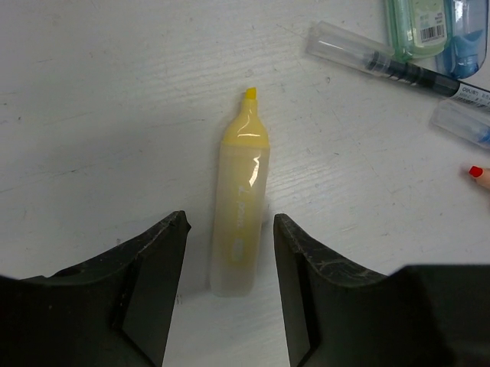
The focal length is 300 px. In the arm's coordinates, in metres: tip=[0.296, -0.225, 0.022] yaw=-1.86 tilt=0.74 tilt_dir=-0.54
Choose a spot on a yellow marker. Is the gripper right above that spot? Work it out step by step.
Yellow marker: at (246, 148)
Where the gripper would land: (228, 219)
Gap right in the image ≈ 0.007 m
Gap up in the image ≈ 0.036 m
Image right, in the arm's axes = (cos(yaw), sin(yaw)) = (cos(-1.86), sin(-1.86)) = (-0.285, -0.958)
Image up, in the arm's axes = (-sin(yaw), cos(yaw)) = (0.958, -0.285)
Move = gap right × image right + gap up × image up = 0.007 × (-0.285, -0.958) + 0.036 × (0.958, -0.285) = (0.032, -0.017) m
Target = tip + move = (0.296, -0.225) + (0.032, -0.017) = (0.328, -0.242) m
Length of the move = √(0.032² + (-0.017)²) = 0.036 m
Lined up (within 0.02 m)? 0.036 ≥ 0.02, so no
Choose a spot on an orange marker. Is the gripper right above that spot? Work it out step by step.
Orange marker: at (478, 173)
Where the gripper would land: (228, 219)
Gap right in the image ≈ 0.146 m
Gap up in the image ≈ 0.021 m
Image right, in the arm's axes = (cos(yaw), sin(yaw)) = (cos(-1.86), sin(-1.86)) = (-0.285, -0.958)
Image up, in the arm's axes = (-sin(yaw), cos(yaw)) = (0.958, -0.285)
Move = gap right × image right + gap up × image up = 0.146 × (-0.285, -0.958) + 0.021 × (0.958, -0.285) = (-0.021, -0.146) m
Target = tip + move = (0.296, -0.225) + (-0.021, -0.146) = (0.275, -0.371) m
Length of the move = √((-0.021)² + (-0.146)²) = 0.148 m
Lined up (within 0.02 m)? 0.148 ≥ 0.02, so no
